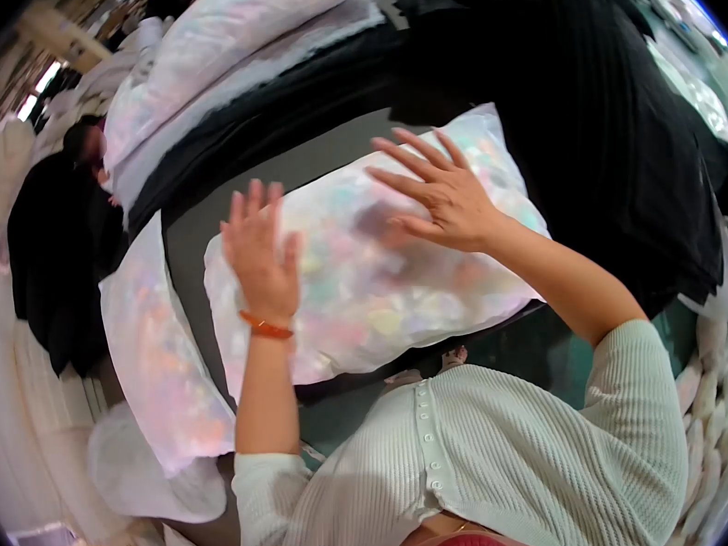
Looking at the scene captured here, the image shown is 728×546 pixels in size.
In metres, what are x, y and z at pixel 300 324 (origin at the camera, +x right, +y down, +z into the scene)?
(-0.093, 0.074, 0.405)

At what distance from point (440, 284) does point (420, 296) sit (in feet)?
0.10

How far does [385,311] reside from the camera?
1.182 ft

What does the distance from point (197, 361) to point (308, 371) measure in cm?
31.8

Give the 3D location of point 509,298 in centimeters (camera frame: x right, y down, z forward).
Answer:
(21.0, 3.5, 37.4)

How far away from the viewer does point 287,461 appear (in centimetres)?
27.8

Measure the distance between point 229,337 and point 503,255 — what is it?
41.3 cm

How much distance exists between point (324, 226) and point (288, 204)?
7.7cm

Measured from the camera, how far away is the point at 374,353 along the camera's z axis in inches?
14.90

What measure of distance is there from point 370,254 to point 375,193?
8.0 cm

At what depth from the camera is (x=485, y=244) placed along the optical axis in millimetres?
275

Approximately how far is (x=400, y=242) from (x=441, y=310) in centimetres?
10.1

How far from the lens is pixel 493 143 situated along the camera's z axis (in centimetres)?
40.0

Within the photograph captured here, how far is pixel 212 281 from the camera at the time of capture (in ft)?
1.48

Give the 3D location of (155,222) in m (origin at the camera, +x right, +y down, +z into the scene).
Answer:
(-0.564, -0.146, 0.613)

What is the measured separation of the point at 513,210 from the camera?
35.0 cm

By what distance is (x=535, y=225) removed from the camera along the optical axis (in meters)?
0.36

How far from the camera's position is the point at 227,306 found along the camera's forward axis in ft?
1.39
